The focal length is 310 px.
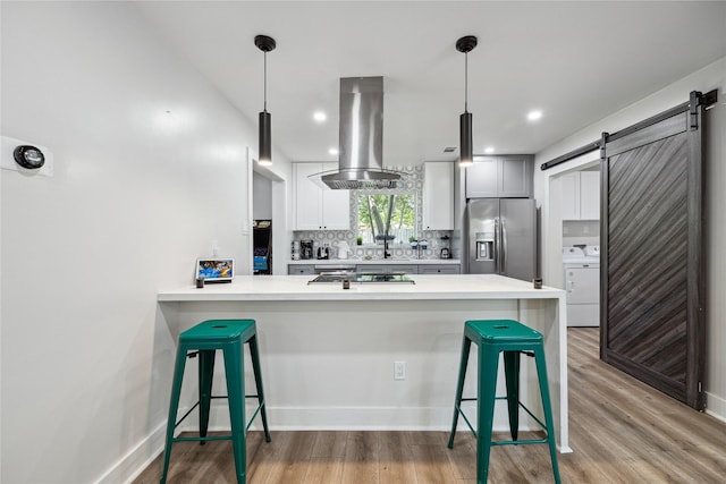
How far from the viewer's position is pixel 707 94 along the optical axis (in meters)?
2.14

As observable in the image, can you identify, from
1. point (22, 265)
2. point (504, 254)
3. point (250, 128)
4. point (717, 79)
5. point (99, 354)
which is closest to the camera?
point (22, 265)

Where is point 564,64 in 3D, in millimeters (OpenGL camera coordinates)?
(1389, 1229, -2164)

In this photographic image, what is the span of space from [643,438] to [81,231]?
3198 mm

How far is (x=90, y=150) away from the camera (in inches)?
53.7

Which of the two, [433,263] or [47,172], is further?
[433,263]

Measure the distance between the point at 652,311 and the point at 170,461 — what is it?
11.8 ft

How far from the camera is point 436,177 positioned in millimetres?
4738

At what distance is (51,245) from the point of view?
1.19 m

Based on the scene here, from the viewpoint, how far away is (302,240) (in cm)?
511

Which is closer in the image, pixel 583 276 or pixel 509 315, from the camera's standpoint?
pixel 509 315

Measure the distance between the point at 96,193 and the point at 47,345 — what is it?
0.64m

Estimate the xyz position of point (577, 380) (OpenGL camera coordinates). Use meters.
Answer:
(1.84, -1.19, -2.69)

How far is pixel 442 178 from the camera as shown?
4.74 metres

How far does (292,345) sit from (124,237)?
1.09 m

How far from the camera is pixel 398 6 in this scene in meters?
1.63

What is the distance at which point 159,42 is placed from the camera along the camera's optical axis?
185 centimetres

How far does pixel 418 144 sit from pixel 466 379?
289cm

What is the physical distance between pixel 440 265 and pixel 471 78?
105 inches

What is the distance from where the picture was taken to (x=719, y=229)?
2121 mm

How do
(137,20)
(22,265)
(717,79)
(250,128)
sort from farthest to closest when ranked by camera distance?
1. (250,128)
2. (717,79)
3. (137,20)
4. (22,265)

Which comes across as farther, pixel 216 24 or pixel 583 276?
pixel 583 276

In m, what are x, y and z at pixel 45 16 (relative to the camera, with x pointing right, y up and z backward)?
(-1.20, 0.85, -1.18)
